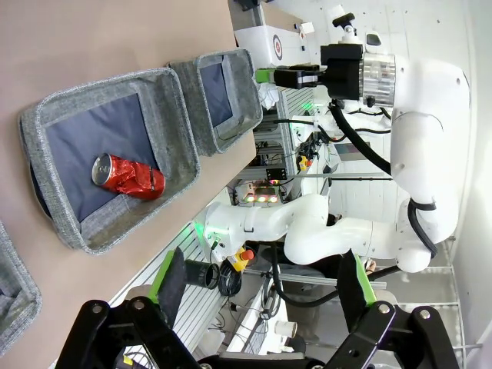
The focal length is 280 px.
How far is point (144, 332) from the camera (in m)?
0.084
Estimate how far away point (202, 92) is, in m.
0.546
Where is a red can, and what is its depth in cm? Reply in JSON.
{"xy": [117, 174], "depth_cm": 44.3}
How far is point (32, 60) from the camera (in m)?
0.323
